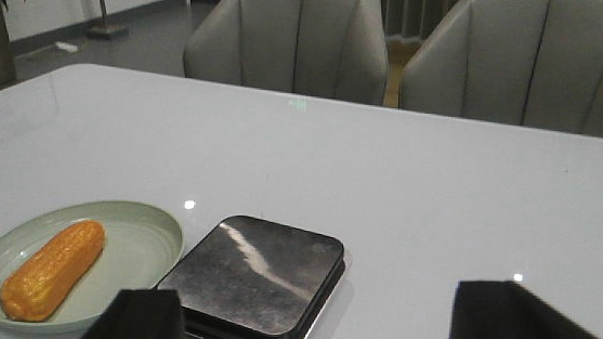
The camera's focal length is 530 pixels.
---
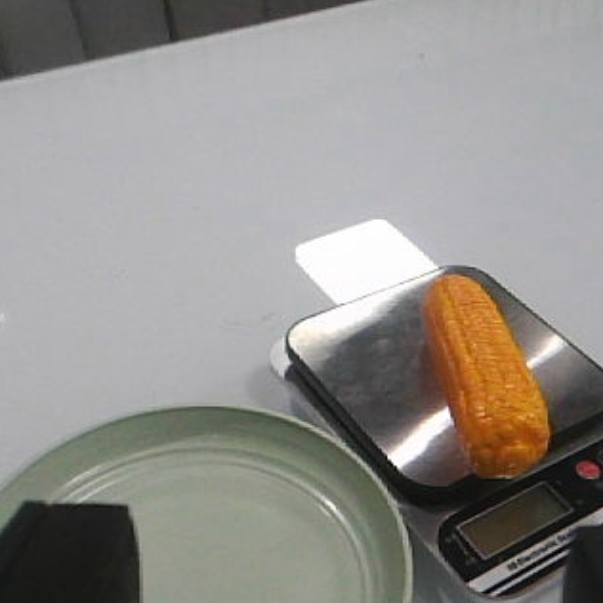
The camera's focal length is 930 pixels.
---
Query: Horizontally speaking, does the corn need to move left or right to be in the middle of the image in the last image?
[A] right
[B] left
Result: B
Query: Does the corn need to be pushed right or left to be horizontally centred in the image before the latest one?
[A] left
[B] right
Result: B
